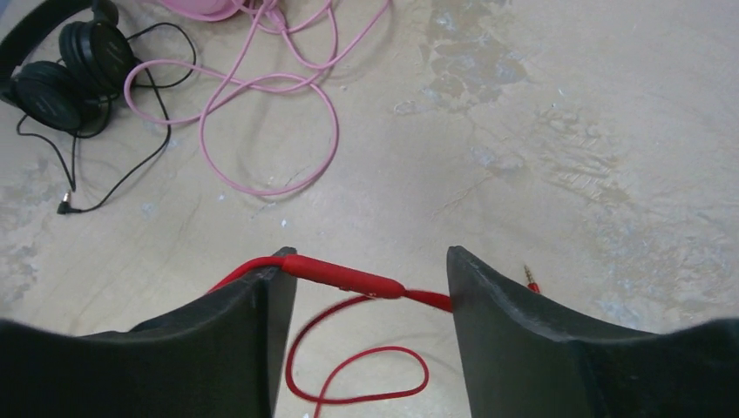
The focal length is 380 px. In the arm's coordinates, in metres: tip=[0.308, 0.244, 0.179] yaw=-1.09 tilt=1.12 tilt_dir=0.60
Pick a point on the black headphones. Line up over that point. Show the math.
Black headphones: at (57, 91)
Spot straight below the gripper: (421, 275)
Offset right in the picture ≈ -0.337 m
Offset up in the picture ≈ 0.174 m
Picture right, in the arm's axes = (cos(yaw), sin(yaw)) = (cos(-1.09), sin(-1.09)) = (0.462, -0.887)
Picture up, in the arm's axes = (-sin(yaw), cos(yaw)) = (0.887, 0.462)
Move = offset right × picture right + offset up × picture up = -0.337 × (0.462, -0.887) + 0.174 × (0.887, 0.462) = (-0.001, 0.379) m
Target = tip + move = (0.308, 0.244) + (-0.001, 0.379) = (0.307, 0.623) m
Distance to move = √((-0.001)² + 0.379²) = 0.379 m
Already lined up (within 0.02 m)? 0.379 ≥ 0.02, so no
